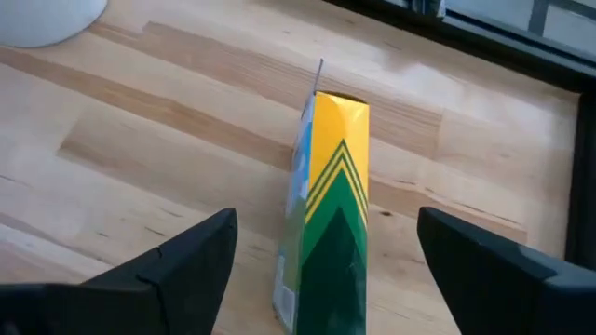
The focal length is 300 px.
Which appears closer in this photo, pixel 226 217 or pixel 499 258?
pixel 499 258

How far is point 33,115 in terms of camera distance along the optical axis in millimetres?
196

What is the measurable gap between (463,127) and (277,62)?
143 mm

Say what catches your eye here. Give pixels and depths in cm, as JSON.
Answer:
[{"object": "green-yellow crayon box", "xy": [328, 201], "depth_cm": 11.4}]

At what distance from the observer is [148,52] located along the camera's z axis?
0.710 ft

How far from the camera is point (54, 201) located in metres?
0.182

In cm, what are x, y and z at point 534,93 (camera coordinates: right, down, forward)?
(17.8, -5.8, 23.2)

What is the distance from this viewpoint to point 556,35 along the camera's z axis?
0.795 ft

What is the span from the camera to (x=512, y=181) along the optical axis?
0.688 feet

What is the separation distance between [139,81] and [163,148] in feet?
0.178

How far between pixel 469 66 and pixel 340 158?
0.592 ft

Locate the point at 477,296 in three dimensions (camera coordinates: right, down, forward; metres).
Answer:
(0.044, 0.033, 0.076)

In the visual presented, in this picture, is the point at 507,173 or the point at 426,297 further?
the point at 507,173

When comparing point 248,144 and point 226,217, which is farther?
point 248,144

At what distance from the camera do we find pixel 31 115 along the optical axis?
196 millimetres

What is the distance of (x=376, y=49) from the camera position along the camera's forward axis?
23.2 cm

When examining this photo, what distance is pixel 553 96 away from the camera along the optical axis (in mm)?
233
